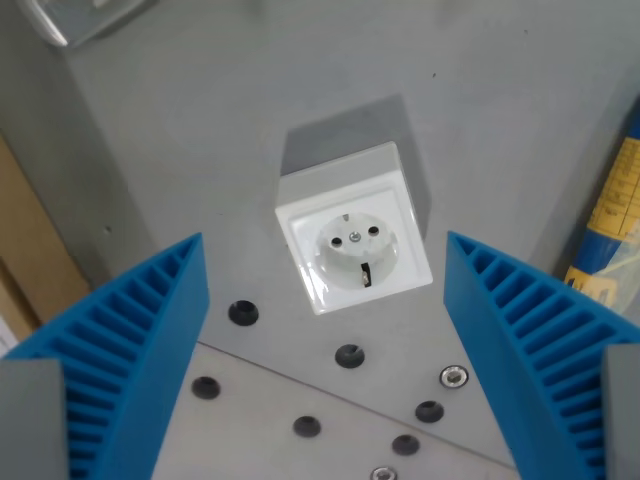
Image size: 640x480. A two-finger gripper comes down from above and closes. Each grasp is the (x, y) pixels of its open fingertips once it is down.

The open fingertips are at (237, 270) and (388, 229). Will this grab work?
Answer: No

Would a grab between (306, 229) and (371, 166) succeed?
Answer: No

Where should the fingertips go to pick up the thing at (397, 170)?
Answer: [[277, 248], [433, 199]]

